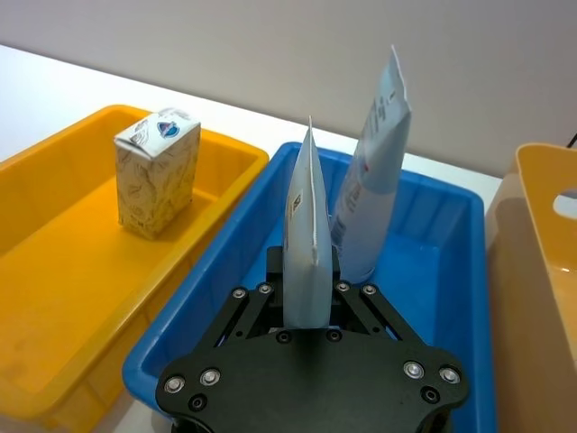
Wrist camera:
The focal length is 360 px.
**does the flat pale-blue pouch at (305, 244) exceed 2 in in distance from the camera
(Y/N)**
Y

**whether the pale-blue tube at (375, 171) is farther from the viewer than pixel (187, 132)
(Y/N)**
N

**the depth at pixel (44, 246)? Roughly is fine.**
The depth is 27 cm.

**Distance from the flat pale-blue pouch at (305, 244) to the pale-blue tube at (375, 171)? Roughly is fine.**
My estimate is 8 cm.

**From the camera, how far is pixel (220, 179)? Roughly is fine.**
32 cm from the camera.

